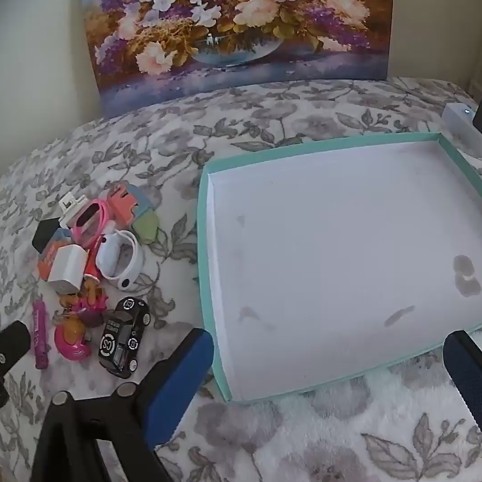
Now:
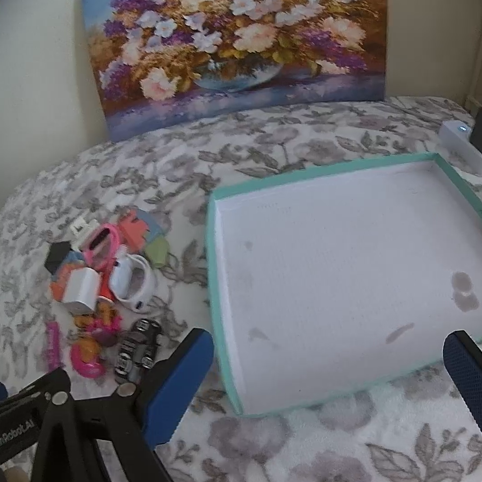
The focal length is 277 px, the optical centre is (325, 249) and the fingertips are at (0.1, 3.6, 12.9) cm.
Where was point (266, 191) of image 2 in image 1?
[262, 164]
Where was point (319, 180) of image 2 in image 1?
[317, 155]
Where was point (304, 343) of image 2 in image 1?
[298, 324]
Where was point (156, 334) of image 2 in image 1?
[143, 314]
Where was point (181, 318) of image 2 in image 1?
[168, 297]
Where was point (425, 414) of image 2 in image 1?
[423, 403]
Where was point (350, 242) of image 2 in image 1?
[348, 220]
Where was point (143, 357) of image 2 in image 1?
[129, 339]
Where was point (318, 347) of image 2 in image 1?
[313, 329]
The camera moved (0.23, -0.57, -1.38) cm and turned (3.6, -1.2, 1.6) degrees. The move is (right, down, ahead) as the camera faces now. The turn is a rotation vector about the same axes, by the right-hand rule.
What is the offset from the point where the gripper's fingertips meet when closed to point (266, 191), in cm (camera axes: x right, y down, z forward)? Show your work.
Same point in image 1: (262, 164)
Lens distortion: small
Corrected for the turn = (262, 164) rotated by (-3.6, 1.2, -1.6) degrees = (267, 185)
Parallax in y = 185 - 191 = -6 px, too small to triangulate
Depth by eye ~ 30.8 cm
Right of the camera ~ -6.8 cm
Down from the camera ~ -6.7 cm
Offset = (right, down, depth) - fingertips = (-6.8, -6.7, 30.8) - (0.1, 3.6, 12.9) = (-6.9, -10.3, 17.9) cm
Between the fingers? no
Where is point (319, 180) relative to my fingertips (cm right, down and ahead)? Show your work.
Same point in image 1: (317, 155)
Lens distortion: small
Corrected for the turn = (317, 155) rotated by (-3.6, 1.2, -1.6) degrees = (321, 174)
Parallax in y = 174 - 180 = -6 px, too small to triangulate
Depth by eye ~ 31.9 cm
Right of the camera ~ -0.7 cm
Down from the camera ~ -8.1 cm
Offset = (right, down, depth) - fingertips = (-0.7, -8.1, 31.9) - (0.1, 3.6, 12.9) = (-0.8, -11.7, 19.0) cm
Between the fingers? no
